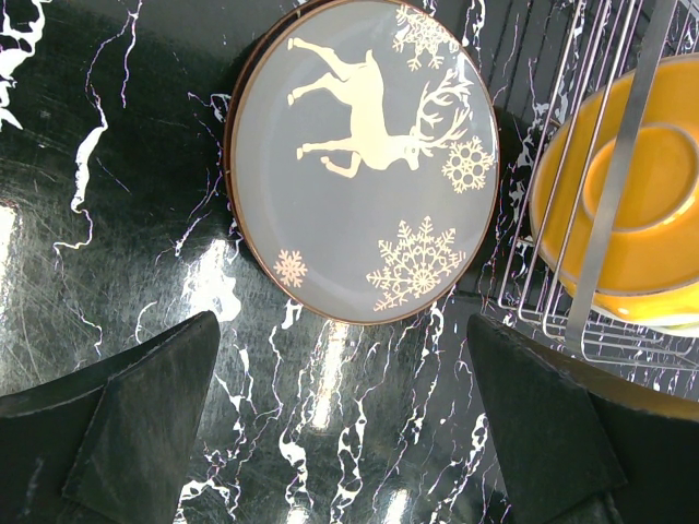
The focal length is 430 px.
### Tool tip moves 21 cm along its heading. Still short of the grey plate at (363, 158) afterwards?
No.

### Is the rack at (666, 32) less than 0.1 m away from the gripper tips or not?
No.

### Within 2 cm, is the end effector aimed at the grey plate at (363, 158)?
No.

